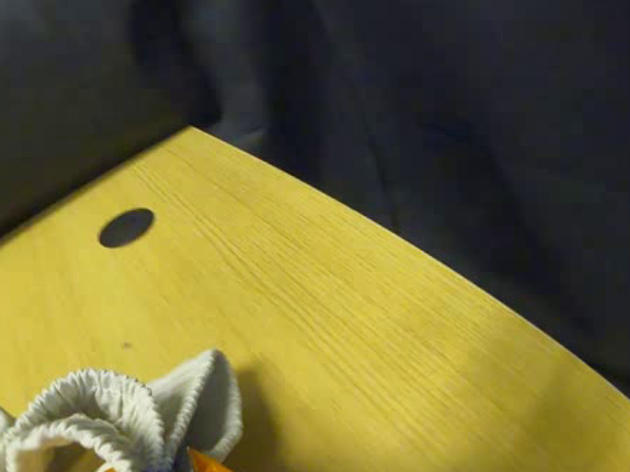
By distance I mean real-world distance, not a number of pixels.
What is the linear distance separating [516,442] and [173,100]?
522mm

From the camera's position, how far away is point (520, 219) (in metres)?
0.679

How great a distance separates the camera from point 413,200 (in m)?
0.797

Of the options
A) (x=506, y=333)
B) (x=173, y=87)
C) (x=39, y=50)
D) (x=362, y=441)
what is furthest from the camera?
(x=173, y=87)

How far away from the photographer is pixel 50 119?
422mm

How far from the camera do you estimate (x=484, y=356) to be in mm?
224

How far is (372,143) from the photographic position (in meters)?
0.748

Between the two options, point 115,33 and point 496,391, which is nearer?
point 496,391

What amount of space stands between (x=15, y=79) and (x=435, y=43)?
0.526 meters

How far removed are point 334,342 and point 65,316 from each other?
8.24 inches

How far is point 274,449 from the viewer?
199 mm

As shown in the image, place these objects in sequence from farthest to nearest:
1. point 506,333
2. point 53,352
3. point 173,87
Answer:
point 173,87 → point 53,352 → point 506,333

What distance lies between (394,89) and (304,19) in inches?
6.81

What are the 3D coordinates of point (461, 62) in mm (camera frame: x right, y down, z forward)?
(221, -262, 570)

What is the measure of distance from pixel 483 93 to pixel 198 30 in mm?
386

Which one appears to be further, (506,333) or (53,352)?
(53,352)

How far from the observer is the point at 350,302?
27.4 cm

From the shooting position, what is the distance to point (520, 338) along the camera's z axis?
228 mm

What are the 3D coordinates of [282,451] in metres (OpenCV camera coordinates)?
(-0.008, 0.115, 0.198)

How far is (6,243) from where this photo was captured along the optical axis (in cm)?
42.1

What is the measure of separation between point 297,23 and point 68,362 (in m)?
0.560

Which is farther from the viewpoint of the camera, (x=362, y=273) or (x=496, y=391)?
(x=362, y=273)

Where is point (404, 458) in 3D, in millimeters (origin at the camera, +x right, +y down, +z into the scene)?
(49, 110, 187)
